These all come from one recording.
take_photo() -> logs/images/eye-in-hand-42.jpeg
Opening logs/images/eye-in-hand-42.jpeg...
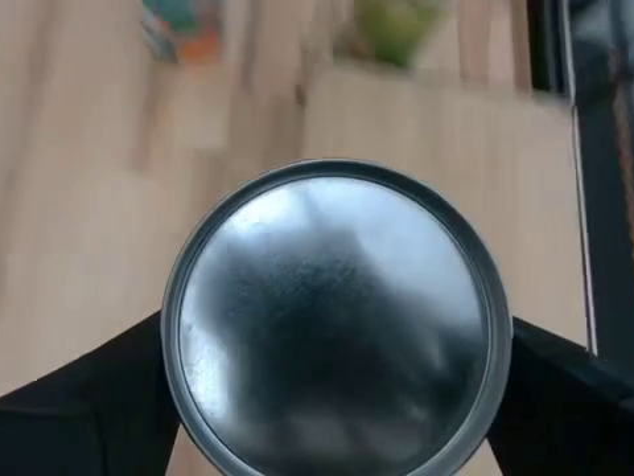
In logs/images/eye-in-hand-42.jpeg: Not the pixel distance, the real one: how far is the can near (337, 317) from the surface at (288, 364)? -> My estimate is 1.3 centimeters.
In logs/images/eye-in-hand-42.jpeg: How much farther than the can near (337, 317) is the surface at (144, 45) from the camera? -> Close to 23.0 centimeters.
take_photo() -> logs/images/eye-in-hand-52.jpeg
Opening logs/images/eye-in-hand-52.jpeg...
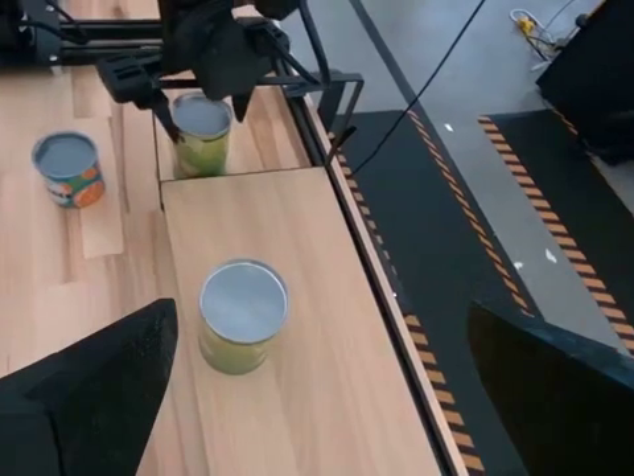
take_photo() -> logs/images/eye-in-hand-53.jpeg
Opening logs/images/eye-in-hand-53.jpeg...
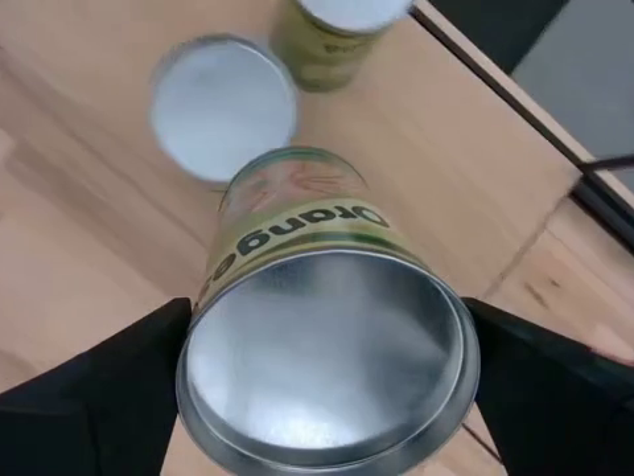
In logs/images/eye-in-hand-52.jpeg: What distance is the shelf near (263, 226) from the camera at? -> It's about 47.3 centimeters away.
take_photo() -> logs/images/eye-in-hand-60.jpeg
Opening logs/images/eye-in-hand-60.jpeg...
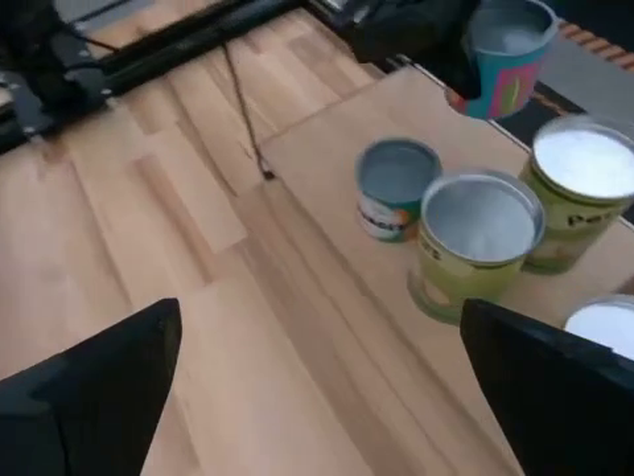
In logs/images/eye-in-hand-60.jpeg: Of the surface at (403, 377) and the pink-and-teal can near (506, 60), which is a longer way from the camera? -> Farther: the surface at (403, 377)
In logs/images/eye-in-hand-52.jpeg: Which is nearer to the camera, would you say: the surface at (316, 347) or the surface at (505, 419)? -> Should be the surface at (505, 419).
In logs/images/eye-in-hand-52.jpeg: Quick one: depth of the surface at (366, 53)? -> 222.2 centimeters or so.
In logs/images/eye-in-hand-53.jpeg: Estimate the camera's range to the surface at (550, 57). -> The surface at (550, 57) sits about 133.1 centimeters away.
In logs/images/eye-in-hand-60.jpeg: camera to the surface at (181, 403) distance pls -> The depth is 35.5 centimeters.
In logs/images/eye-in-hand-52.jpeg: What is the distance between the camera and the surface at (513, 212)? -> Estimated at 188.8 centimeters.
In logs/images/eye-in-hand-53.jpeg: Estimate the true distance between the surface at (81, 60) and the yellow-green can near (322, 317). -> The distance is about 27.3 centimeters.
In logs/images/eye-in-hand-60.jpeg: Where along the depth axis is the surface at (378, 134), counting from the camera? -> Estimated at 43.4 centimeters.
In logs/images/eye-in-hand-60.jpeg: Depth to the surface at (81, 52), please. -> About 55.4 centimeters.
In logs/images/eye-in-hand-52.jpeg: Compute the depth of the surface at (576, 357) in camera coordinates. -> It's about 7.6 centimeters away.
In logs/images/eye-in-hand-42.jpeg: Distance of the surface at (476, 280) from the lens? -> 9.0 centimeters, roughly.
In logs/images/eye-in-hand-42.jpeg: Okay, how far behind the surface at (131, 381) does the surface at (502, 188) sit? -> Something like 22.8 centimeters.
